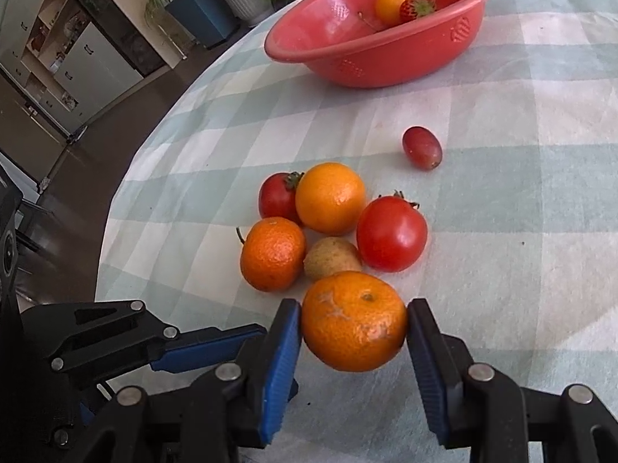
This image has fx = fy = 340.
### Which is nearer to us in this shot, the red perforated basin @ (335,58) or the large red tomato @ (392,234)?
Should be the large red tomato.

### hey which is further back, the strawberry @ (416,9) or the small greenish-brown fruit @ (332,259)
That would be the strawberry.

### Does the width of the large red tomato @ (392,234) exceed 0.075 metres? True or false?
False.

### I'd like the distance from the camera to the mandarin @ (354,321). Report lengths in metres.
Somewhere near 0.107 metres.

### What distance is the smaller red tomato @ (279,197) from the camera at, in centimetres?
Its depth is about 18.5 centimetres.

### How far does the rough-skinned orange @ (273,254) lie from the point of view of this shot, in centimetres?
About 15.7 centimetres.

